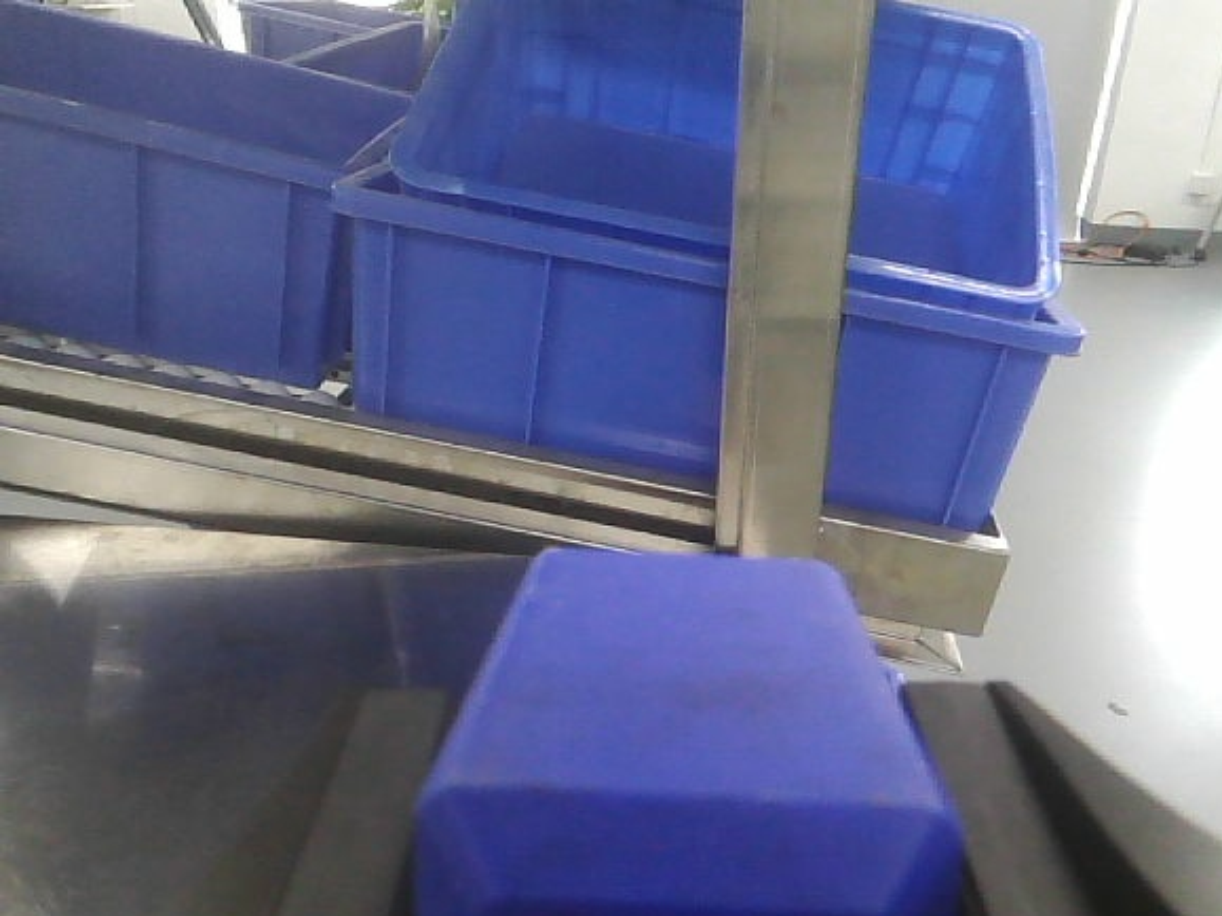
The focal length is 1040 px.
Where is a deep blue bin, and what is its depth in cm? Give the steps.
Pixel: (682, 813)
Opposite edges: (429, 781), (938, 781)
Size in pixels = 938 − 429 = 509 px
Real size ≈ 3.9 cm
Distance from the camera = focal length × real size / size in pixels = 1040 × 3.9 / 509 = 8.0 cm
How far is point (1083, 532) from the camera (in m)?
2.16
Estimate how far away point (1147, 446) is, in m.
2.56
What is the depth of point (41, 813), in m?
0.42
